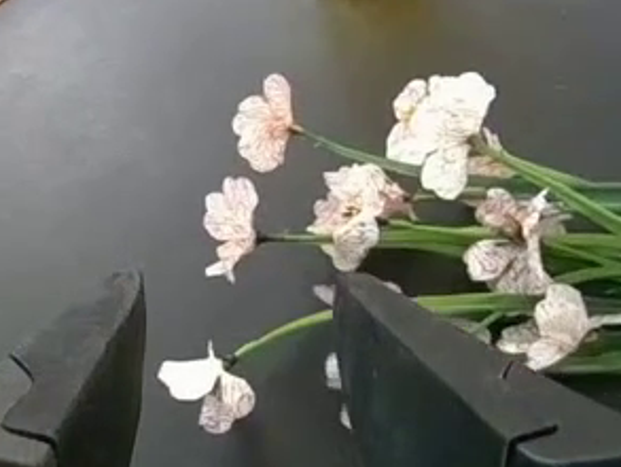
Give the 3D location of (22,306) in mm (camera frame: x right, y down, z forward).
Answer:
(-111, 29, 252)

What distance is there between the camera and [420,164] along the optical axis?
225 millimetres

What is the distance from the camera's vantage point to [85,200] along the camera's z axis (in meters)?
0.281

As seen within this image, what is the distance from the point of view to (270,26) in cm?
33.5

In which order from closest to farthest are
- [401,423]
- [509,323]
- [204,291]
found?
[401,423], [509,323], [204,291]

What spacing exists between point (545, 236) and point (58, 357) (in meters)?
0.163

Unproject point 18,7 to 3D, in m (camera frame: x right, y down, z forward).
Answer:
(-0.174, -0.135, 0.381)

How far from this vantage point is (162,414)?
8.70 inches

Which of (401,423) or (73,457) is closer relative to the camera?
(73,457)

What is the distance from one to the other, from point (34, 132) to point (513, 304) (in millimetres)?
226

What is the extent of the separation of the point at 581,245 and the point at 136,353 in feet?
0.496

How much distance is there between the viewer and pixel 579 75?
11.37 inches

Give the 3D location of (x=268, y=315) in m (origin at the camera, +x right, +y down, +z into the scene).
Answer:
(-0.015, 0.028, 0.239)

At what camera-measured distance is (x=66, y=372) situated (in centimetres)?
6.8

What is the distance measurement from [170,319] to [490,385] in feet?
0.598

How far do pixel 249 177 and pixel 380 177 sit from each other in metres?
0.076

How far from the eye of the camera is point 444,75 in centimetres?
29.9

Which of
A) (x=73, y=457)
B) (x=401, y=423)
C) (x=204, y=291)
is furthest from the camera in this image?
(x=204, y=291)

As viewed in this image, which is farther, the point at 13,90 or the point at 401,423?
the point at 13,90

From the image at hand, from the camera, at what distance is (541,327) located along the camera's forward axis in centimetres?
19.3

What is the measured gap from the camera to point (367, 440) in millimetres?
94

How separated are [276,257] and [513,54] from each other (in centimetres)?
13.6
